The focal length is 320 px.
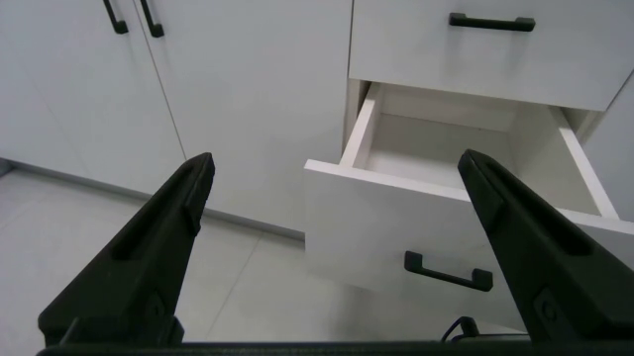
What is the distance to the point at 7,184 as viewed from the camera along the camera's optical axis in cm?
108.8

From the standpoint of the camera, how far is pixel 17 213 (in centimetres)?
100.1

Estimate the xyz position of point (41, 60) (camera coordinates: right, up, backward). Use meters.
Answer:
(-0.614, 0.280, -0.708)

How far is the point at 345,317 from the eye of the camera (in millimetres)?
772

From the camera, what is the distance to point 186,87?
25.06 inches

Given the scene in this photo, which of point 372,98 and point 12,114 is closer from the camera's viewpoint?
point 372,98

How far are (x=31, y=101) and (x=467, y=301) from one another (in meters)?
1.06

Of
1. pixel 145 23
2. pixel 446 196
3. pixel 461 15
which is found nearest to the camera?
pixel 446 196

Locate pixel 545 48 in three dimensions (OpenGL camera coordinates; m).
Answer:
(0.304, 0.185, -0.429)

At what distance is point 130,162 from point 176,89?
315mm

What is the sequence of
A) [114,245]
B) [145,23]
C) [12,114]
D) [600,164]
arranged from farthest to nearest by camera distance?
[12,114] > [145,23] > [600,164] > [114,245]

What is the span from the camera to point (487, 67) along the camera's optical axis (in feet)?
1.51

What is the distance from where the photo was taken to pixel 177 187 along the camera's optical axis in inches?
4.24

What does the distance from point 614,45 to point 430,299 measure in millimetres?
402

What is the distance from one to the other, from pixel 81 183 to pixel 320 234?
1038 mm

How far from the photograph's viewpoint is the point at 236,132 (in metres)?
0.67

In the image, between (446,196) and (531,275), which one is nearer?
(531,275)

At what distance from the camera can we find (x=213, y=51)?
22.43 inches

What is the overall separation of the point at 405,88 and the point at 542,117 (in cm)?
26.3

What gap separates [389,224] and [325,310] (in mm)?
488

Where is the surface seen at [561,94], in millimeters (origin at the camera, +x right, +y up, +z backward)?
(347, 132, -458)

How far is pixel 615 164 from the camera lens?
499mm

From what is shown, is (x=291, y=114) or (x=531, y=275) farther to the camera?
(x=291, y=114)
